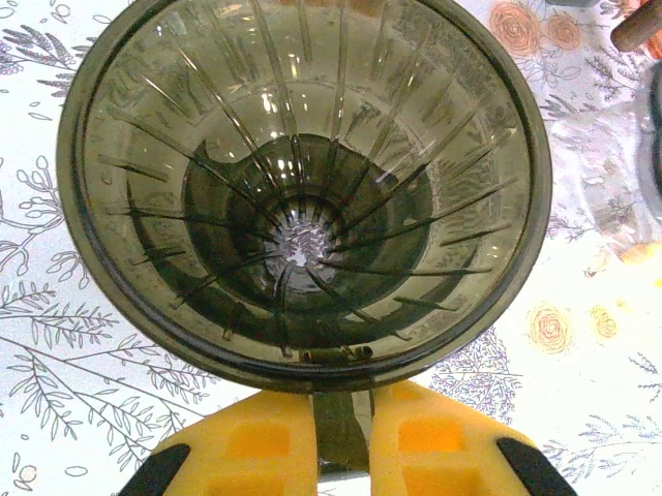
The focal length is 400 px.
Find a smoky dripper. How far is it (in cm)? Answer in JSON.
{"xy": [300, 186], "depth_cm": 15.3}
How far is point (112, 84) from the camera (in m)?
0.08
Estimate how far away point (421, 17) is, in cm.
10.1
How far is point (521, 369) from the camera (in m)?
0.23
